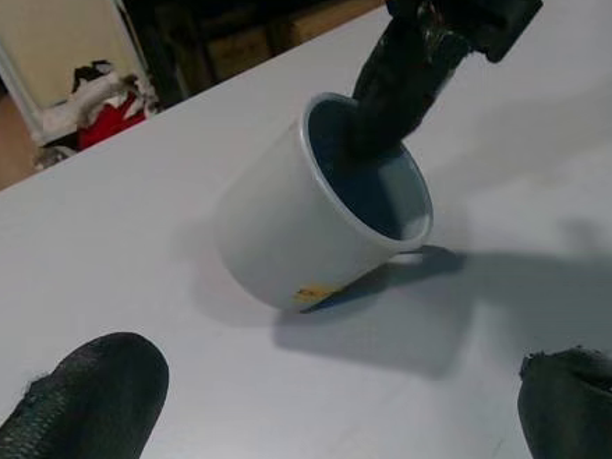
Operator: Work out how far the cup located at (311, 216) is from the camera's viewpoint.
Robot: About 24.0 cm.
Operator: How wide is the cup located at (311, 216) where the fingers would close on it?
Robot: About 9.6 cm.
